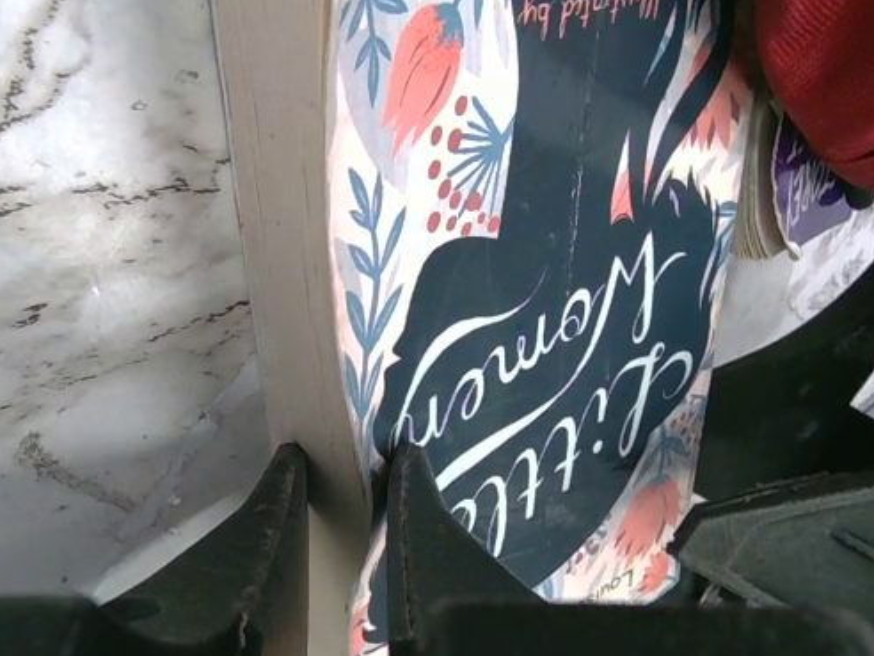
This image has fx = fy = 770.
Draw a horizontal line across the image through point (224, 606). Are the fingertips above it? yes
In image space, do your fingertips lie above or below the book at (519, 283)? below
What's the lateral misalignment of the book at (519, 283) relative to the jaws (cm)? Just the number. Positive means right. 3.1
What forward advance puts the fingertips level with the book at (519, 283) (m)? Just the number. 0.018
